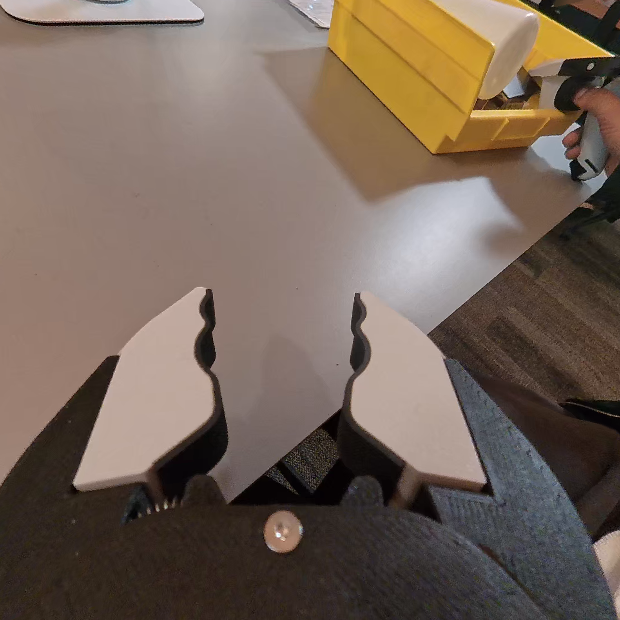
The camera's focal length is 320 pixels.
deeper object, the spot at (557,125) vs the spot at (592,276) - The spot at (592,276)
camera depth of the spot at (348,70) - 17.7 inches
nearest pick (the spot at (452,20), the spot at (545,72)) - The spot at (452,20)
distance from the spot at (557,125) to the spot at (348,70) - 10.7 inches
